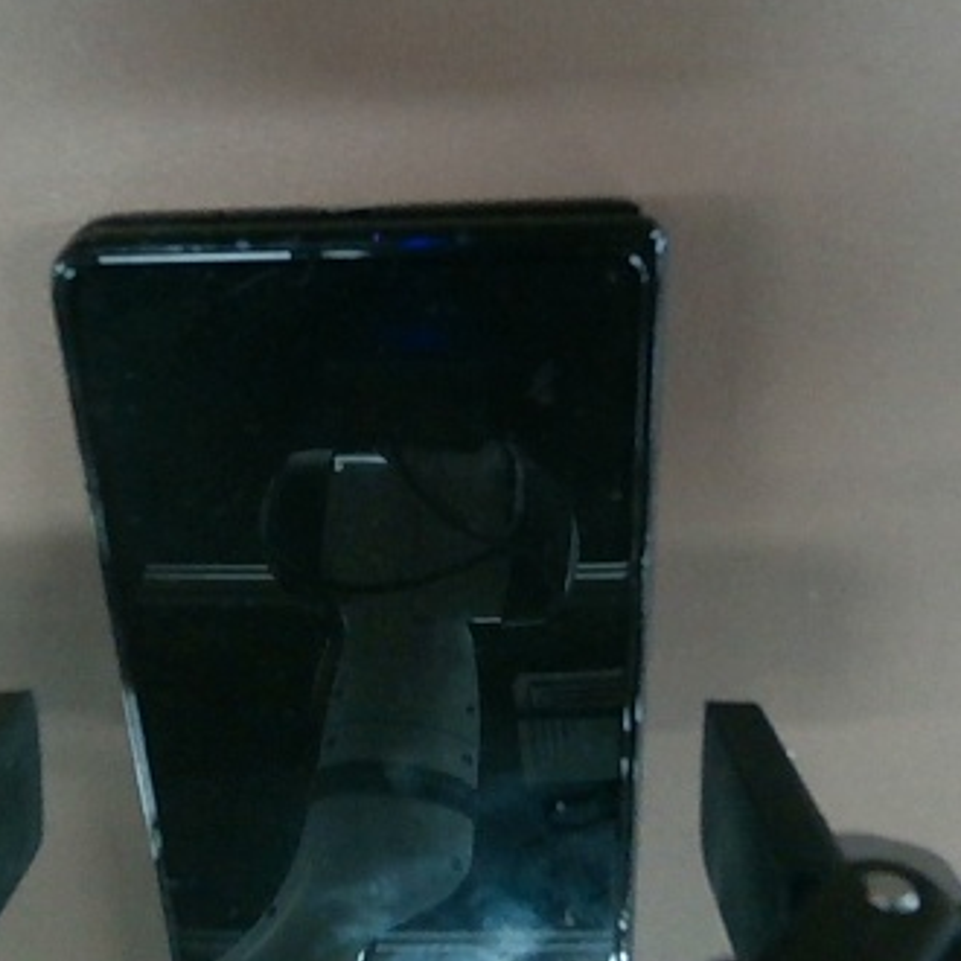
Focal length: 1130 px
please estimate depth for the phone seen at column 362, row 420 139 mm
how far to strafe and how far to raise or lower to aim at the phone seen at column 362, row 420 Left by 1 mm and up by 49 mm
